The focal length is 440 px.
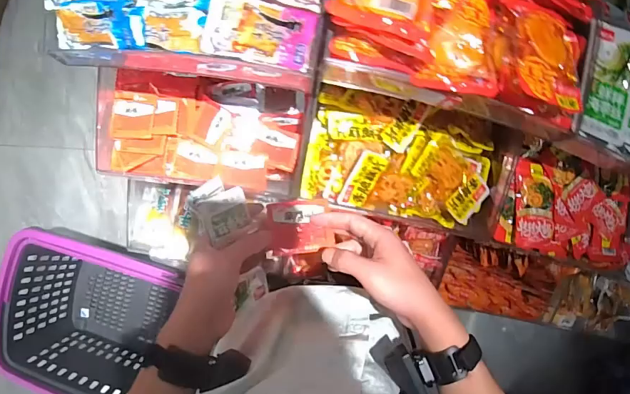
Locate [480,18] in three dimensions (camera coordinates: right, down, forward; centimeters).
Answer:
(17.9, -19.5, 41.8)

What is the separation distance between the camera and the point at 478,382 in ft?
1.30

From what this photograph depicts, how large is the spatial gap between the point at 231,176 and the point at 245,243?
208mm

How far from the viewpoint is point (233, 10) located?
0.40 metres

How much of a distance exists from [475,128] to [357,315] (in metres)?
0.34

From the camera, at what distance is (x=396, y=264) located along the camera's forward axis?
427 millimetres

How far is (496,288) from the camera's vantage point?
0.84 metres

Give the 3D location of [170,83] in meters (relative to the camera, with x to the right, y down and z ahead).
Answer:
(-0.202, -0.173, 0.605)

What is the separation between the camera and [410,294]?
41.3cm

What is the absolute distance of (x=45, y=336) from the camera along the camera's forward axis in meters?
1.10

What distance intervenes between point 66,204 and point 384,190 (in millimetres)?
1230

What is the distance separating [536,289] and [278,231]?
66.1 centimetres

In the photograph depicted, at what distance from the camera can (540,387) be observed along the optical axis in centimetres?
140.7

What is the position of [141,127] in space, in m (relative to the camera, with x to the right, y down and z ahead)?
(-0.245, -0.109, 0.601)

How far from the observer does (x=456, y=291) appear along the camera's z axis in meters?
0.84

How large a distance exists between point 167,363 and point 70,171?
48.55 inches

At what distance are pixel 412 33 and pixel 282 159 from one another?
306 millimetres

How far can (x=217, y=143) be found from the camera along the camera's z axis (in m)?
0.63
